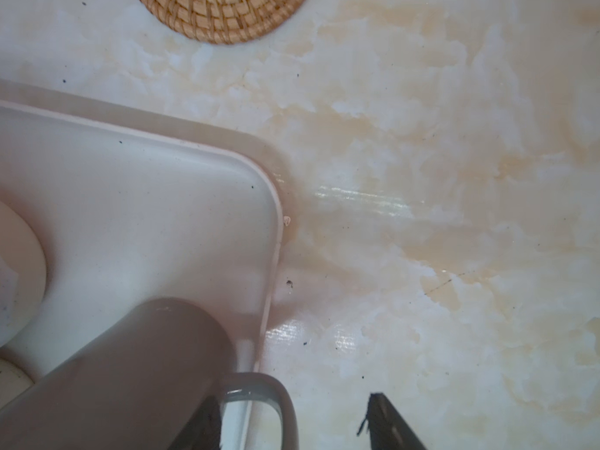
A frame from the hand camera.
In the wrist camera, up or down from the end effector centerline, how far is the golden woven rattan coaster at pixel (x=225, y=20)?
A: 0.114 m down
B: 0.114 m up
B
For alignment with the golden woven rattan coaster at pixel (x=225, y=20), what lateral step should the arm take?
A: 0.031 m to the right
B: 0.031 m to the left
B
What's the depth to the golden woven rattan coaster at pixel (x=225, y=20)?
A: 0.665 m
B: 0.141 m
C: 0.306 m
B
